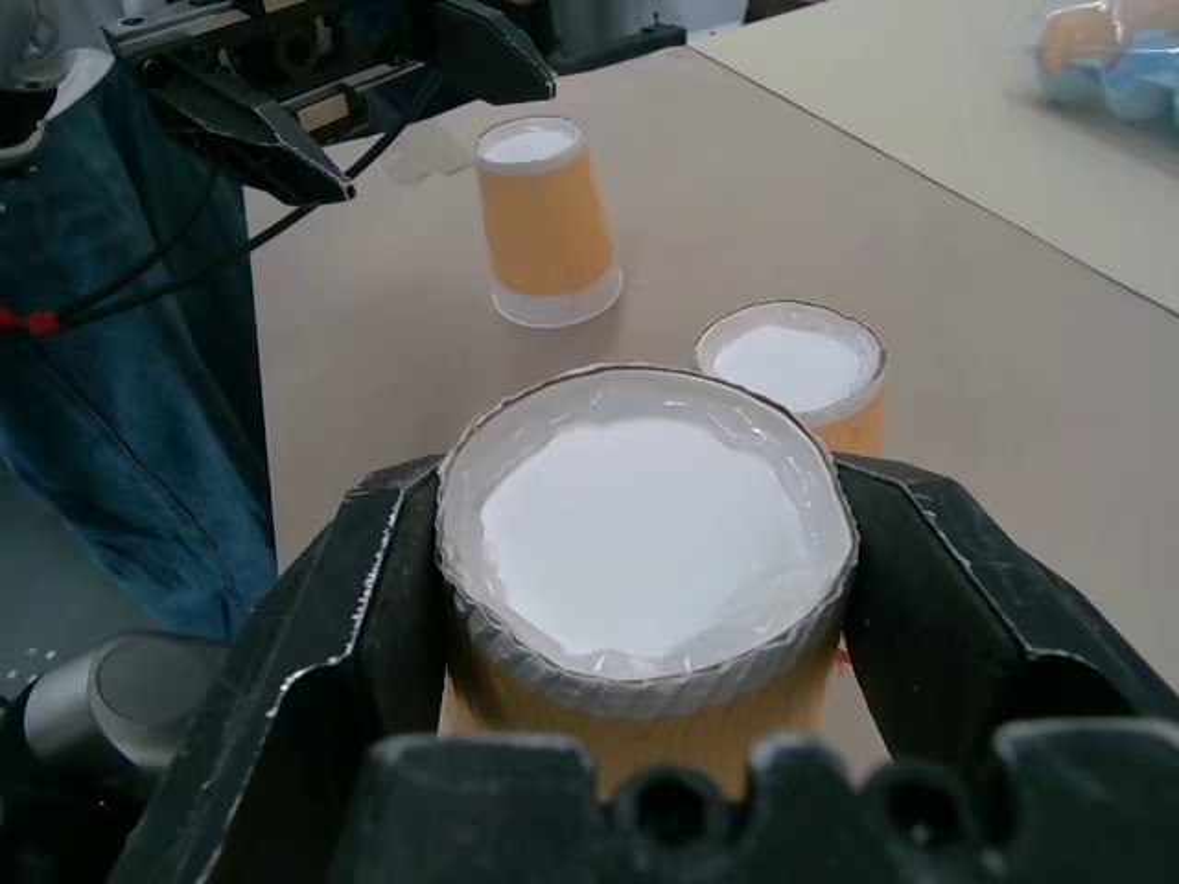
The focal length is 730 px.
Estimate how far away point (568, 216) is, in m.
0.342
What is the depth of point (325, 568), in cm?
6.8
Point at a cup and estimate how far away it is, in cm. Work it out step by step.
Location: (549, 244)
Opposite edges: (536, 117), (562, 325)
Apparent size = sqrt((562 - 536)^2 + (325 - 117)^2) = 210 px
Physical size ≈ 10.1 cm
Depth = focal length * physical size / apparent size = 730 * 10.1 / 210 = 35.1 cm
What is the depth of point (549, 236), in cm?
34.5
